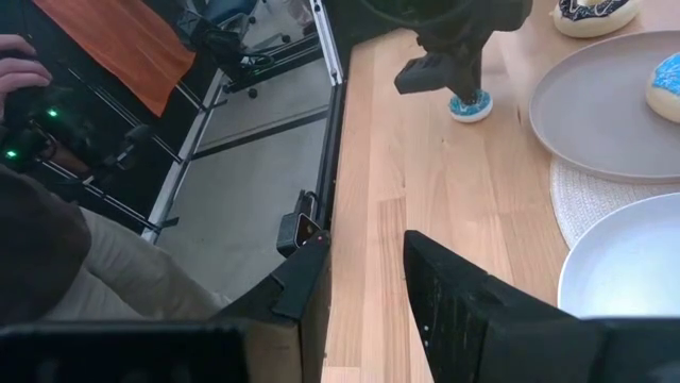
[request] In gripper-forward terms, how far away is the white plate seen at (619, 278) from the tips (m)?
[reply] 0.12 m
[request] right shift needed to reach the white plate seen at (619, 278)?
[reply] yes
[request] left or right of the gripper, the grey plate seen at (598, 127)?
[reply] right
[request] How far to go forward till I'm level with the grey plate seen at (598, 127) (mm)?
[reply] 245 mm
